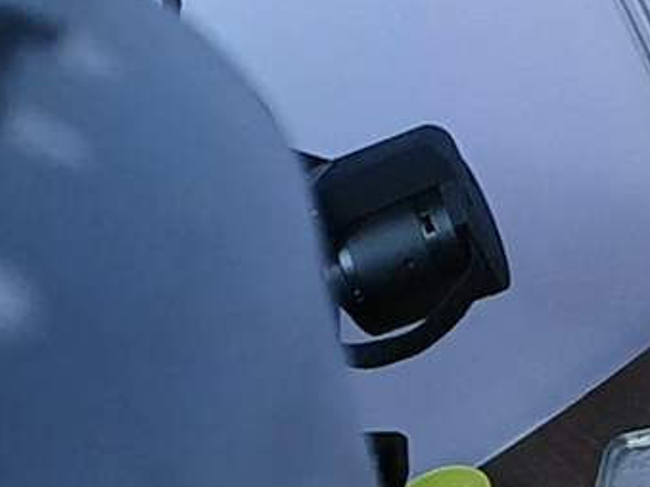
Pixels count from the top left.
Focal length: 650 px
1. For this image, determine the depth of the spot at pixel [403, 254]. (Unit: cm) Just the number.
23.5
2. What's the distance from my viewpoint to the spot at pixel [336, 225] in cm? Just the number.
24.6
3. Does the spot at pixel [545, 114] sit beyond the 32 centimeters mark from the camera? Yes or no?
yes
4. How far into the scene is the spot at pixel [560, 271], counting from the camera in cm? Just the number.
69.2
5. Range to the spot at pixel [463, 215] in cm? Just the number.
22.6
